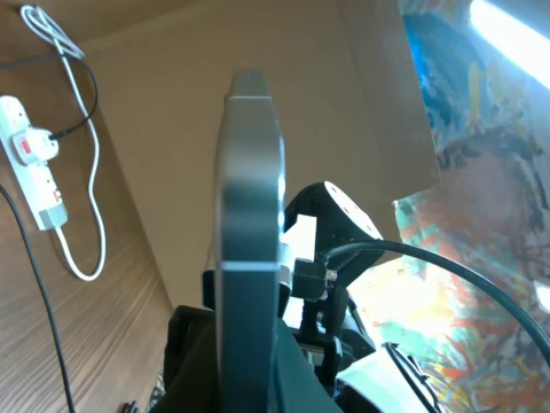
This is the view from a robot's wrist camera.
Operator: quick check: pixel column 122, row 64 or pixel column 80, row 391 closer to cam? Return JSON.
Robot: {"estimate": "pixel column 80, row 391"}
Operator: which one is more distant pixel column 435, row 373 or the socket near column 39, row 184
Return JSON.
Robot: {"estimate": "pixel column 435, row 373"}
Operator: How much farther from the camera is pixel column 440, row 242 than pixel column 60, row 287 in feet? Return JSON.
Robot: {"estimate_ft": 6.4}
Operator: What's the camera depth reading for pixel column 525, row 349 in feet? Return JSON.
Robot: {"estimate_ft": 8.4}
